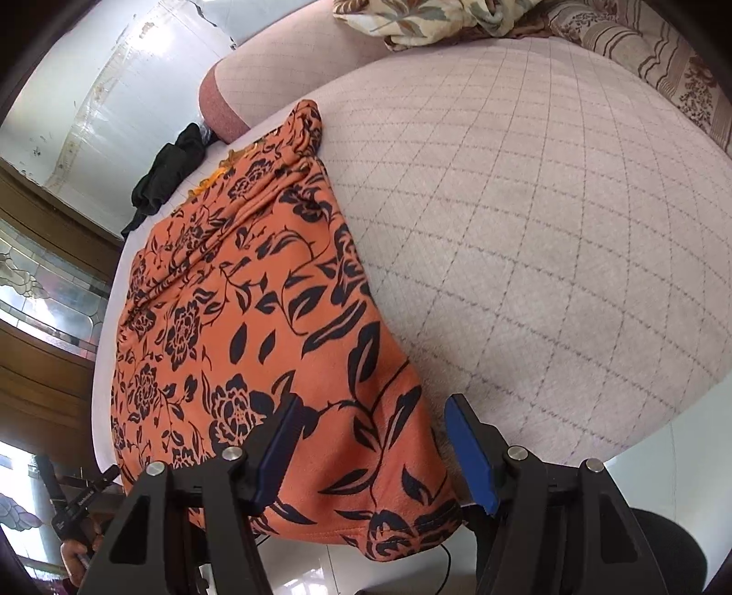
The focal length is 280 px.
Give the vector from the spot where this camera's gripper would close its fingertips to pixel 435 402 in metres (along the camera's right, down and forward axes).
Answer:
(0.031, 0.004, 0.005)

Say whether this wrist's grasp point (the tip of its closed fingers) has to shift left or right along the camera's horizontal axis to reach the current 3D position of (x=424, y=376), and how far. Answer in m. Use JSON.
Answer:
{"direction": "right", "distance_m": 0.027}

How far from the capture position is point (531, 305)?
5.10 inches

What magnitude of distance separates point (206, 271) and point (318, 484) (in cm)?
25.4

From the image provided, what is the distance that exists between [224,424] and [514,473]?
0.195 meters

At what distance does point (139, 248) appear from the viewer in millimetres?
516

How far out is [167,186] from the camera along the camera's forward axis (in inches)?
19.32

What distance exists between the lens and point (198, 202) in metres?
0.333

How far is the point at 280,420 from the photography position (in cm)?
9.3

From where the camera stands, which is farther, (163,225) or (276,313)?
(163,225)

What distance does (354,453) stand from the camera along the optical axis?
12.2cm

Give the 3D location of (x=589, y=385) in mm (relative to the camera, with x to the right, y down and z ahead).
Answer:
(106, 31, 103)

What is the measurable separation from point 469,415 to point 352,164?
0.778 feet

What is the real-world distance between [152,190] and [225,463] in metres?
0.756

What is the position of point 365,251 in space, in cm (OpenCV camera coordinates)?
(-0.4, -4.7, 18.7)

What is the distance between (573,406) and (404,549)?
10.3 centimetres

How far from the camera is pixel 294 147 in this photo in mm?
257

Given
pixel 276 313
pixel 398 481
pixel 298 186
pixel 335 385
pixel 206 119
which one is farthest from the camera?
pixel 206 119

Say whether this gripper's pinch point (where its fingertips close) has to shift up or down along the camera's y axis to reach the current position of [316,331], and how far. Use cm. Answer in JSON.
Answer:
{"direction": "up", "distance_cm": 3.1}

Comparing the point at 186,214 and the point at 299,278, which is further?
the point at 186,214

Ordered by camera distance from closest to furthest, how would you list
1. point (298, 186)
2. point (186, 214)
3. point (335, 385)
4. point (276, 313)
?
1. point (335, 385)
2. point (276, 313)
3. point (298, 186)
4. point (186, 214)

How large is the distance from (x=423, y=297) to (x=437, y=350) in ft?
0.107

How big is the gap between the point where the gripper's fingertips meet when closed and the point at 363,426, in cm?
1.4

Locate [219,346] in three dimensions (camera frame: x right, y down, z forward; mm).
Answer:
(-122, 20, 203)

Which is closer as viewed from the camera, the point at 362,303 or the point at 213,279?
the point at 362,303

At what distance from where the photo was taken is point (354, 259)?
0.572 ft

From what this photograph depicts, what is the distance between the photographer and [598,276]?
0.116 metres
